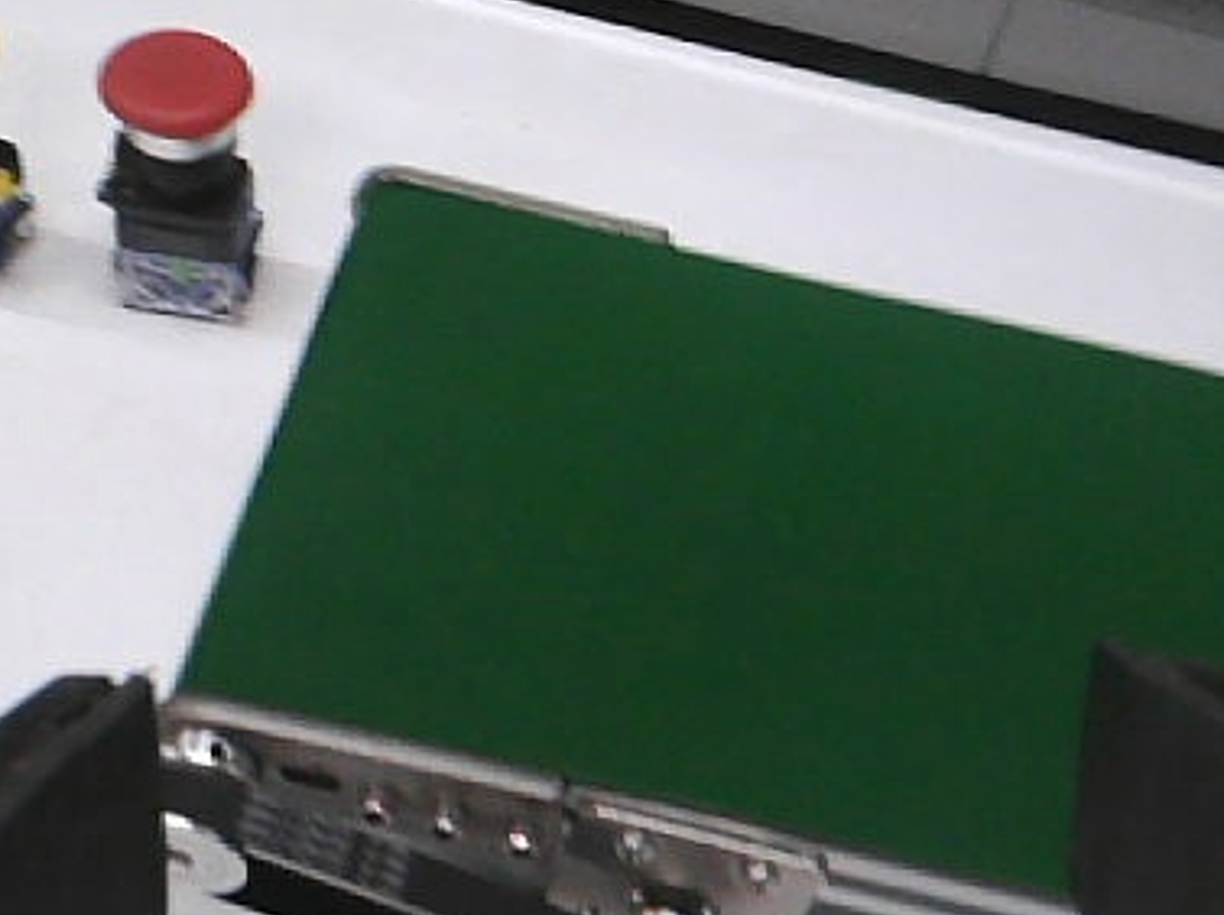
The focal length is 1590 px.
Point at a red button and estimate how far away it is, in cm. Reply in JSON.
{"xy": [173, 82], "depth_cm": 40.7}
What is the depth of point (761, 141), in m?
0.54
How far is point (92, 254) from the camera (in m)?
0.47
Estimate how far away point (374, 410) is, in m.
0.36
